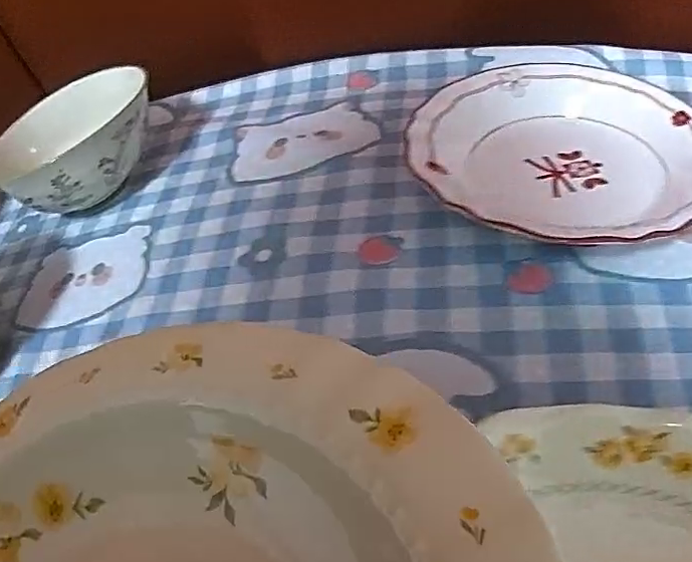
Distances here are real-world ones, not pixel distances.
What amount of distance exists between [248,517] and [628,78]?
0.351 m

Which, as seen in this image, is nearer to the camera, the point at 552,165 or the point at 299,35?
the point at 552,165

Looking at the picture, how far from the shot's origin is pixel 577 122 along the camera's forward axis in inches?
14.60

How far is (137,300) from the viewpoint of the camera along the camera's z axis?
34.6 cm

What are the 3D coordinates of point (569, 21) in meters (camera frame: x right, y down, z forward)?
(0.159, -0.215, 0.439)

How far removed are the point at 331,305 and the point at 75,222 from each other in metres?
0.232

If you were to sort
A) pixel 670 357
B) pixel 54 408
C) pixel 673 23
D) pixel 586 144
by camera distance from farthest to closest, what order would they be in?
pixel 673 23
pixel 586 144
pixel 670 357
pixel 54 408

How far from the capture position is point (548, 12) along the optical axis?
437mm

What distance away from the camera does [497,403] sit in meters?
0.250

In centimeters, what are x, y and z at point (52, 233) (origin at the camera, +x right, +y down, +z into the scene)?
(-21.6, -4.8, 42.5)

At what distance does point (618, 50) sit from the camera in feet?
1.404

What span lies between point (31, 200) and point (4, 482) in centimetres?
27.3

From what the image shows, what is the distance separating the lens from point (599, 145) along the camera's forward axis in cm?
35.2

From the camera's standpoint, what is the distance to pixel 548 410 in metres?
0.202

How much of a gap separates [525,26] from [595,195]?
20.4 cm

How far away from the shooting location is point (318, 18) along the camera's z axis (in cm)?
46.6

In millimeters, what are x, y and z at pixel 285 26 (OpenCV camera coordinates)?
(-56, -209, 473)

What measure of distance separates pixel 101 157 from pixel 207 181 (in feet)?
0.248

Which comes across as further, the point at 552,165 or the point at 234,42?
the point at 234,42

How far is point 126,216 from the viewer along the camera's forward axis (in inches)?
16.11

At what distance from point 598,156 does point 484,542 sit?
0.298m

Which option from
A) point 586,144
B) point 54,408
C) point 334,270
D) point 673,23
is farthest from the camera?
point 673,23

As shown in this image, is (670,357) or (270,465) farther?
(670,357)
